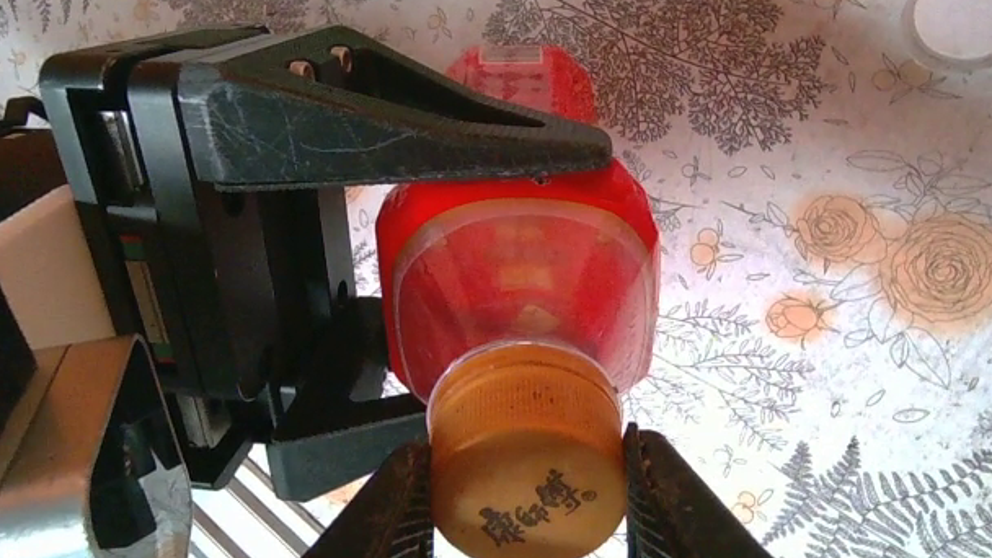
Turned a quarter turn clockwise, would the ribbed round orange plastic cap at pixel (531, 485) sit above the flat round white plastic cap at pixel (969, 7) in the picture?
Yes.
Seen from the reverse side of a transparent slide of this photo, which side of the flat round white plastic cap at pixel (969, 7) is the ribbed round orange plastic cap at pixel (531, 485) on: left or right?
Right.
